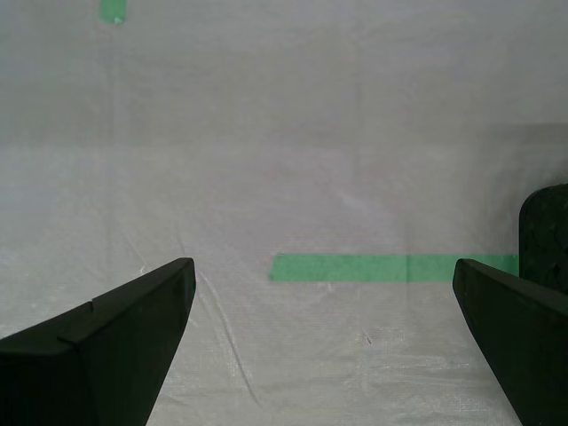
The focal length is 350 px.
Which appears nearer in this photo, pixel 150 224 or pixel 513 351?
pixel 513 351

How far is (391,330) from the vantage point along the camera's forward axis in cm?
24.1

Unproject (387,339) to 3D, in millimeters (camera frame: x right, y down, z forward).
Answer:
(67, 86, 241)

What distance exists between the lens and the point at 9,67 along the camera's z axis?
244 mm

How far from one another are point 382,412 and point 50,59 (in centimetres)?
34.2

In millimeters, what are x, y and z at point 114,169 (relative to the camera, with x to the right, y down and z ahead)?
(-124, -33, 242)

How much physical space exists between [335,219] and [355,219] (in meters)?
0.014

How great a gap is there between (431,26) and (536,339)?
0.239 m

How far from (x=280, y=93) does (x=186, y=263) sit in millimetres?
174

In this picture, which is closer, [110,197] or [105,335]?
[105,335]

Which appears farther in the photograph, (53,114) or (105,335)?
(53,114)

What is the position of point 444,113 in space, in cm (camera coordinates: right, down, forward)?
(10.7, -7.3, 24.3)

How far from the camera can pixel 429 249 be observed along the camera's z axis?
0.242 meters

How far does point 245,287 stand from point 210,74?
15.1 centimetres

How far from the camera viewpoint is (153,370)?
0.081 m

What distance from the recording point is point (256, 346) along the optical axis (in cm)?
24.0

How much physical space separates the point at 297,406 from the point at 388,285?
10.5cm

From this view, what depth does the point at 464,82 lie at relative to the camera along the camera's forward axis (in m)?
0.243

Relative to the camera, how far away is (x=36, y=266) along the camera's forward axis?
24.1cm

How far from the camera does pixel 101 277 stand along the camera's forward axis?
24.1cm

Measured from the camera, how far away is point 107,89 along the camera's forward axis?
0.243 metres
